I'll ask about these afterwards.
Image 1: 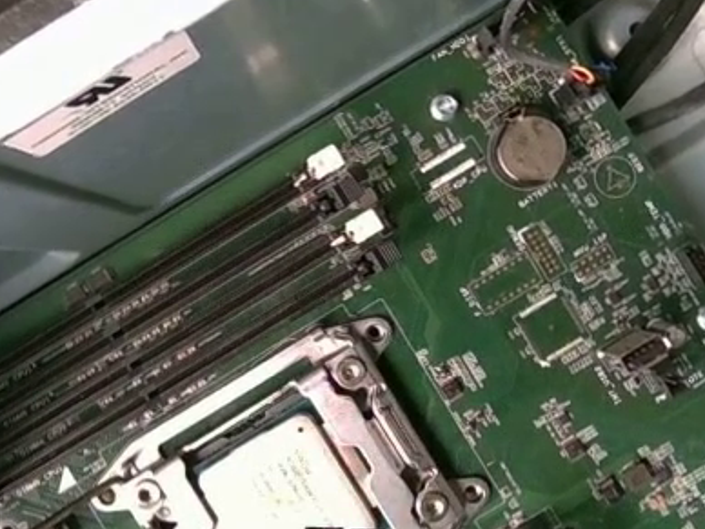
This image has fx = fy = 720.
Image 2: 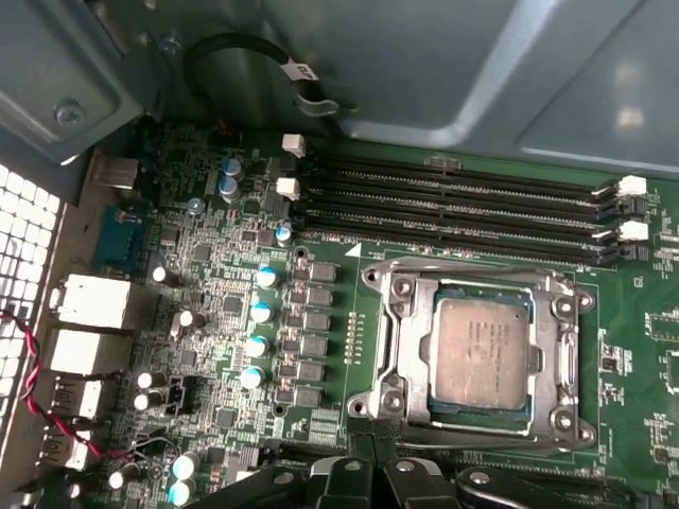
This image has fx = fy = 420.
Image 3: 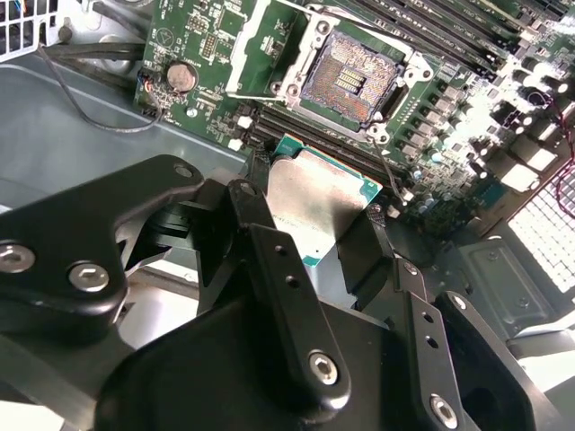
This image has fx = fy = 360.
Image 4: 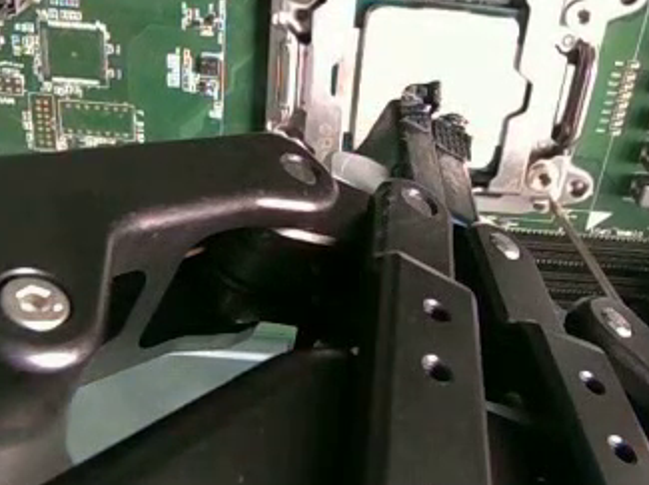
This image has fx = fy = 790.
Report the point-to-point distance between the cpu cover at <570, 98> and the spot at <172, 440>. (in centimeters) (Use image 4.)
My estimate is 16.1 cm.
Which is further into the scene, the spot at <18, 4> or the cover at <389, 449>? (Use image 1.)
The cover at <389, 449>, I'd say.
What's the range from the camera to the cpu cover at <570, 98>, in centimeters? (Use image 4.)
Roughly 20.3 cm from the viewpoint.
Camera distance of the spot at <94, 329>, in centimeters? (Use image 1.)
20.9 cm, roughly.
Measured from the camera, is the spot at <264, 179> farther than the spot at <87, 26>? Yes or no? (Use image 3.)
No
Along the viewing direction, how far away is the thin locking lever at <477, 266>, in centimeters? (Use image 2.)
It's roughly 18.2 cm from the lens.
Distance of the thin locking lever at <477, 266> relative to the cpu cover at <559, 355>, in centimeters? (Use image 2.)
4.9 cm or so.
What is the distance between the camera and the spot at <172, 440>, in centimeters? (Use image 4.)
That's 7.3 cm.
